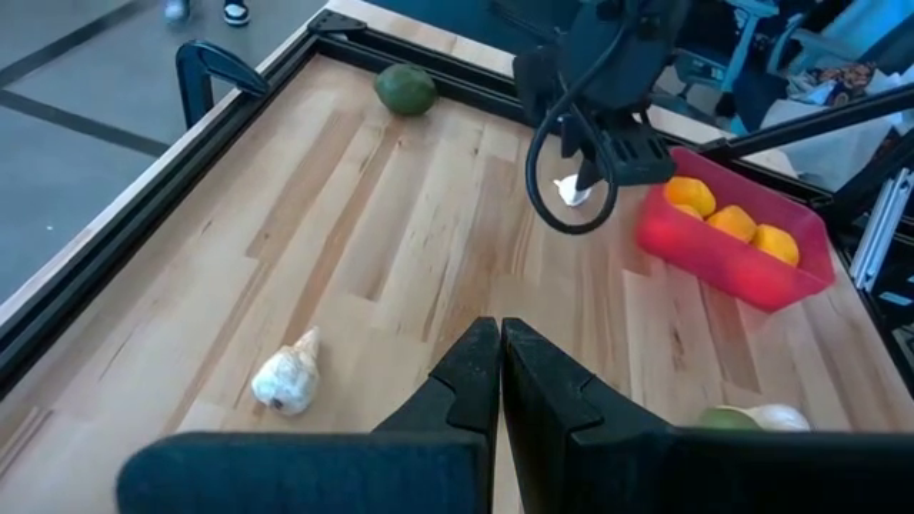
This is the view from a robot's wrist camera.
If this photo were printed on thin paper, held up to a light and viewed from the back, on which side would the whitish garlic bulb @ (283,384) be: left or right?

right

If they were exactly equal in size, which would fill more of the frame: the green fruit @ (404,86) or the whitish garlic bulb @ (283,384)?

the whitish garlic bulb

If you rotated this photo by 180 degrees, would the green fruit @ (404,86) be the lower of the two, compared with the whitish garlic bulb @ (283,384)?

yes

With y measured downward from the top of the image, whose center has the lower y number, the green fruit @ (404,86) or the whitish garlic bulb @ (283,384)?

the green fruit

